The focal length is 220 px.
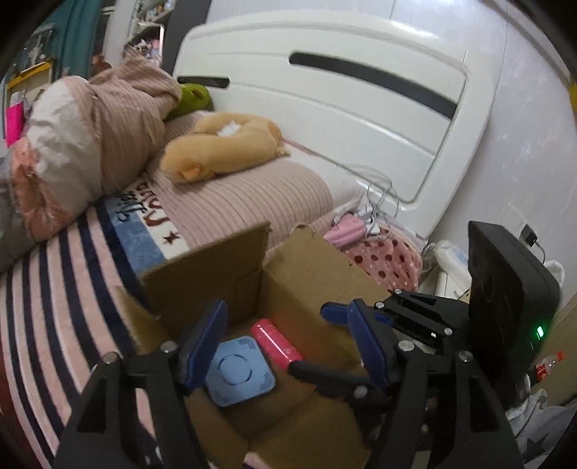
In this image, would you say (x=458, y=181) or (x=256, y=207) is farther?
(x=458, y=181)

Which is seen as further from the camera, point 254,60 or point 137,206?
point 254,60

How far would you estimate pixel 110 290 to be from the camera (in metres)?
0.29

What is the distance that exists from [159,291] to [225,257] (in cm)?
6.7

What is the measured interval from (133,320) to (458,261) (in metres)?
0.68

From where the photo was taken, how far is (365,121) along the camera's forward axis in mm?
507

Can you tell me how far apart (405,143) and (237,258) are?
516 millimetres

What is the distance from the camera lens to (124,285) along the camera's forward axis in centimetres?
30.4

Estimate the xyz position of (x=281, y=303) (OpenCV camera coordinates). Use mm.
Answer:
(-7, 68, 253)

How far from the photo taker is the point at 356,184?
0.53m

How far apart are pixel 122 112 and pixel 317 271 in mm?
531

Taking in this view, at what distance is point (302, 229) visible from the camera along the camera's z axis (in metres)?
0.24

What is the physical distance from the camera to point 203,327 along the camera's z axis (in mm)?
91

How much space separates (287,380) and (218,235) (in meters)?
0.24

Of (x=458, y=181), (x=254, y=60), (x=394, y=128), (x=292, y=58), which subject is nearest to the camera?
(x=458, y=181)

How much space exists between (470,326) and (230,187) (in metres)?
0.42

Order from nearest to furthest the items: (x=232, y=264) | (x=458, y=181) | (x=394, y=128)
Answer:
(x=232, y=264) < (x=458, y=181) < (x=394, y=128)

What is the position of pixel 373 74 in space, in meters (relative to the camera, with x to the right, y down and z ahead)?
(0.230, -0.460, 0.433)

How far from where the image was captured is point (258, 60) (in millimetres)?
598

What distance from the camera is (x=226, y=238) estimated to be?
0.601 ft

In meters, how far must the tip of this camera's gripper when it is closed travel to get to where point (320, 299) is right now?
0.10

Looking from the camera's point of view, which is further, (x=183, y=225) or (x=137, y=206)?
(x=137, y=206)

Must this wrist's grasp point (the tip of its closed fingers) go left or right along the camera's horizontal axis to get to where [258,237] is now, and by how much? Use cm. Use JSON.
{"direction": "left", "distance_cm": 2.8}

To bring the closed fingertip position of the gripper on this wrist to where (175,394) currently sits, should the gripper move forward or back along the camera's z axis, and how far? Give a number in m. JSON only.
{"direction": "back", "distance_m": 0.079}

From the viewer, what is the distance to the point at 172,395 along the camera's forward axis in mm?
51

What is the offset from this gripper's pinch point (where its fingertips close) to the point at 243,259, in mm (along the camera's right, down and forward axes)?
(-44, -19, 87)

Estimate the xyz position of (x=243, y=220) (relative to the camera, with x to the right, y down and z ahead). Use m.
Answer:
(-0.072, -0.039, 0.358)
